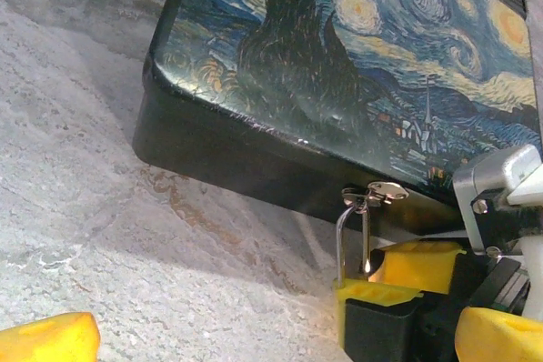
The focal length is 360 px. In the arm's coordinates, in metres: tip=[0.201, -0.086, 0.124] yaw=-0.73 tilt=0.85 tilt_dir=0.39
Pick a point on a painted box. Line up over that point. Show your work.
Painted box: pixel (295, 89)
Spot straight below the gripper: (181, 317)
Gap right in the image ~ 0.024 m
Gap up in the image ~ 0.096 m
Image right, in the arm's axes = (cos(yaw), sin(yaw)) = (cos(-0.73), sin(-0.73)) = (0.745, -0.667)
Image up, in the arm's axes = (-sin(yaw), cos(yaw)) = (0.667, 0.745)
Move = gap right * image right + gap up * image up = 0.024 * (0.745, -0.667) + 0.096 * (0.667, 0.745) = (0.082, 0.056) m
Goal = tip + move = (0.201, -0.086) + (0.082, 0.056) = (0.283, -0.030) m
Distance to move = sqrt(0.082**2 + 0.056**2) = 0.099 m
Lined up before the move (within 0.02 m)? 0.099 >= 0.02, so no
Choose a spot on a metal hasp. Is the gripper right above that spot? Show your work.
Metal hasp: pixel (379, 192)
Spot straight below the gripper: (181, 317)
Gap right in the image ~ 0.078 m
Gap up in the image ~ 0.060 m
Image right, in the arm's axes = (cos(yaw), sin(yaw)) = (cos(-0.73), sin(-0.73)) = (0.745, -0.667)
Image up, in the arm's axes = (-sin(yaw), cos(yaw)) = (0.667, 0.745)
Move = gap right * image right + gap up * image up = 0.078 * (0.745, -0.667) + 0.060 * (0.667, 0.745) = (0.098, -0.007) m
Goal = tip + move = (0.201, -0.086) + (0.098, -0.007) = (0.299, -0.093) m
Distance to move = sqrt(0.098**2 + (-0.007)**2) = 0.098 m
Lined up (within 0.02 m)? 0.098 >= 0.02, so no
